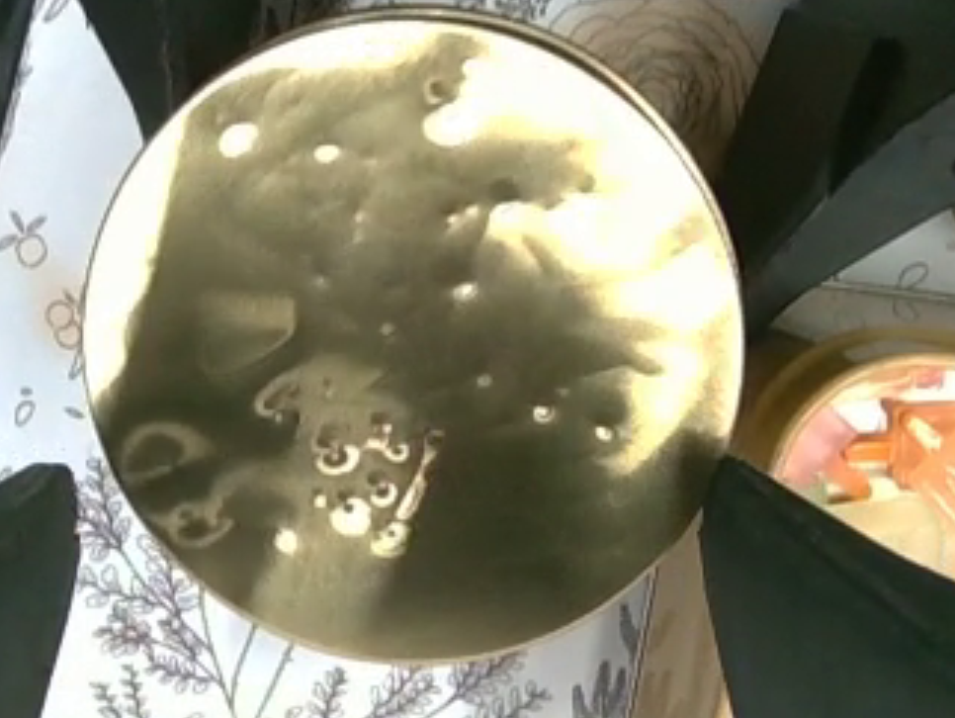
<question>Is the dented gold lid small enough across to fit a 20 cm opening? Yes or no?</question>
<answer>Yes</answer>
